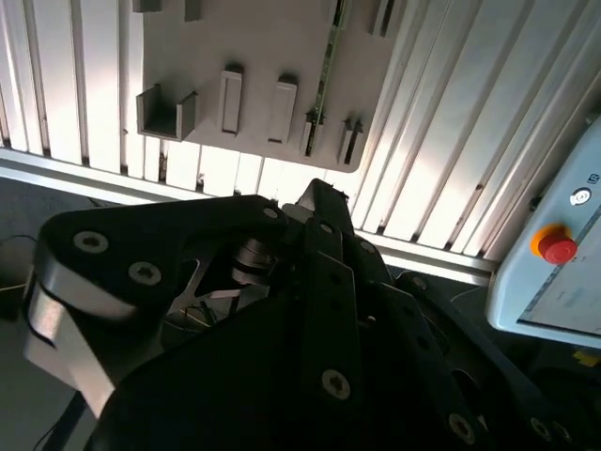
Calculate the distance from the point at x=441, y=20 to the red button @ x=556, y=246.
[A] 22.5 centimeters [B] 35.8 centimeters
[A] 22.5 centimeters
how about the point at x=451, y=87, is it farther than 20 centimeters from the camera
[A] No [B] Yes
[B] Yes
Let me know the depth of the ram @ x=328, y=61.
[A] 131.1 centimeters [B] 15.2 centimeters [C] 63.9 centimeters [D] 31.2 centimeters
[D] 31.2 centimeters
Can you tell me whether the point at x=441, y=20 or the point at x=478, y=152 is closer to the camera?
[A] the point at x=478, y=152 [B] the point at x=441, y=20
[B] the point at x=441, y=20
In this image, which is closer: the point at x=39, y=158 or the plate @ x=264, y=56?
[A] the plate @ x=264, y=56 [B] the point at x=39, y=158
[A] the plate @ x=264, y=56
